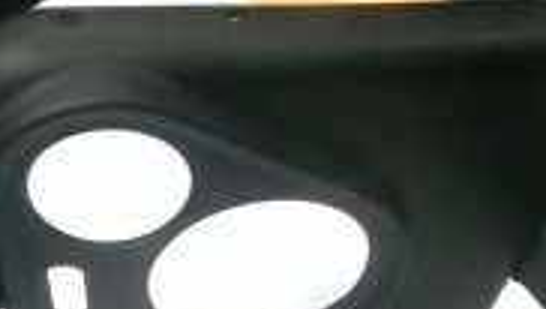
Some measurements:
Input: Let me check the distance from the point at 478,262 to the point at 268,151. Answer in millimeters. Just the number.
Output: 37
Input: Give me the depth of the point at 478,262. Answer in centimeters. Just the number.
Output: 9.0
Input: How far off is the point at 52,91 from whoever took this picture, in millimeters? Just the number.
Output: 64
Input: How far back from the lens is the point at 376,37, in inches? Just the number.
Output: 2.8
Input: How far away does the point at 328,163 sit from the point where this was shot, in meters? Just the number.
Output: 0.074
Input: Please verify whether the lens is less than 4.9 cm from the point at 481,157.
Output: No.
